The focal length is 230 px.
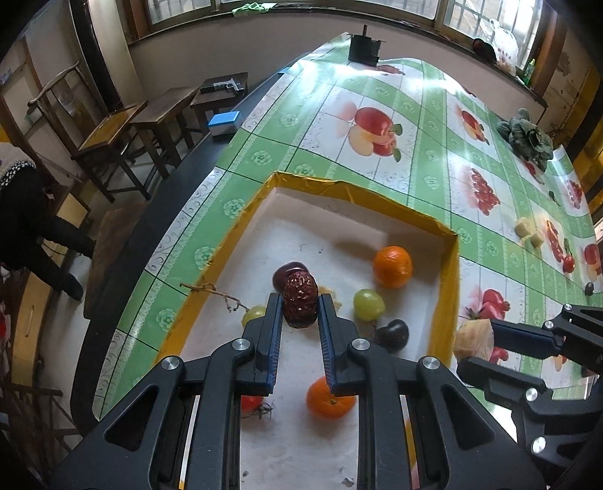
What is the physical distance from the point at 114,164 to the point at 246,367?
1975 mm

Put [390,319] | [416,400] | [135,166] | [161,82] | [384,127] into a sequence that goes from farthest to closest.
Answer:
[135,166]
[161,82]
[384,127]
[390,319]
[416,400]

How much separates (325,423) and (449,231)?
0.639 feet

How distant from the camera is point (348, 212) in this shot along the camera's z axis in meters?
0.220

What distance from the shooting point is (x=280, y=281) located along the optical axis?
173 millimetres

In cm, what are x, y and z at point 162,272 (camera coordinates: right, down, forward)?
(-12.2, 2.3, 18.3)

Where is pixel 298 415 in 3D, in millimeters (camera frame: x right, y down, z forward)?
(0, 133, 148)

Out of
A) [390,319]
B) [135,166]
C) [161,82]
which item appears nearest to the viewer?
[390,319]

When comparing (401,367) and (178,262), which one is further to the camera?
(178,262)

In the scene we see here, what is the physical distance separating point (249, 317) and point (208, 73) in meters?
1.581

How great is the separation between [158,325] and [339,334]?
0.537 ft

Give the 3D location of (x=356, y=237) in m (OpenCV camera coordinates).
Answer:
(0.055, -0.008, 0.218)

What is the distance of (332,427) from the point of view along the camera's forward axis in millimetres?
143

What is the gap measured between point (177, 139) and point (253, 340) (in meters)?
1.604

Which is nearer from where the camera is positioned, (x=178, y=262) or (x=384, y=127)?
(x=178, y=262)

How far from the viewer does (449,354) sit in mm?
132

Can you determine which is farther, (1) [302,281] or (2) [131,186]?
(2) [131,186]

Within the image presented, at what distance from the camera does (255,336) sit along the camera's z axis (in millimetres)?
87

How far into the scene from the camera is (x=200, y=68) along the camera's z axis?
3.460 ft

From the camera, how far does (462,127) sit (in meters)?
0.319

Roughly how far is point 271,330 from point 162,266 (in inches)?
5.79

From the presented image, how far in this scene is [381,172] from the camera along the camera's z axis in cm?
26.0

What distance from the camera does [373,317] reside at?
0.567 ft
